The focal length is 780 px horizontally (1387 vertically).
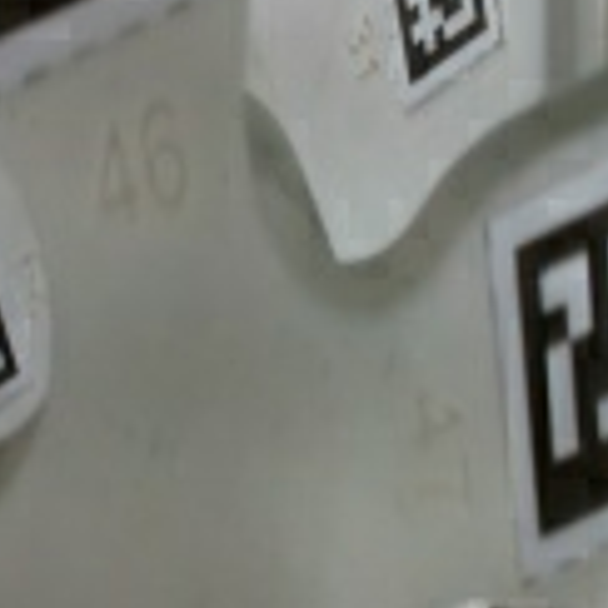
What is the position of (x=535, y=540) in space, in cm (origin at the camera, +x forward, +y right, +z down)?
(9.0, 2.6, 1.5)

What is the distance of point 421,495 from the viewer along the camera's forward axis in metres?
0.087

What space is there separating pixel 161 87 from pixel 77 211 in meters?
0.011

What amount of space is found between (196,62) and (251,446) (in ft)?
0.076

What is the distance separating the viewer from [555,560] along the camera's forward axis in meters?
0.090

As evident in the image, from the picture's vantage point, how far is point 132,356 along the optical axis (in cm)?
8.1

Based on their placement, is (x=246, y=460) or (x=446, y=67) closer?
(x=246, y=460)

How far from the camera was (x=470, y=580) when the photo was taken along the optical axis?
0.293ft

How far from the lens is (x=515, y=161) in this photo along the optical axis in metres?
0.085

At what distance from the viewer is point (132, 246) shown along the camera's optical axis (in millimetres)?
79

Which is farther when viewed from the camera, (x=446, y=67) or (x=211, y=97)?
(x=446, y=67)

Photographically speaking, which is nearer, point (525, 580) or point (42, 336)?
point (525, 580)

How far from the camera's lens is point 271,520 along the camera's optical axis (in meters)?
0.086

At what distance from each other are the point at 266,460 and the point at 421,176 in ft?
0.415

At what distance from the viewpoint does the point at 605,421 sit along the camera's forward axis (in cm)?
8.8

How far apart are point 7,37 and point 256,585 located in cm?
4.1

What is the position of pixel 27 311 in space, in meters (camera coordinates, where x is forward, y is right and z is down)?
(0.194, -0.069, 0.001)

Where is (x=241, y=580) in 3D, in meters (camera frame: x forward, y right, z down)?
(0.086, -0.007, 0.017)

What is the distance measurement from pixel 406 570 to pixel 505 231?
2.4cm

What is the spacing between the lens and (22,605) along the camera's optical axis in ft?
0.275
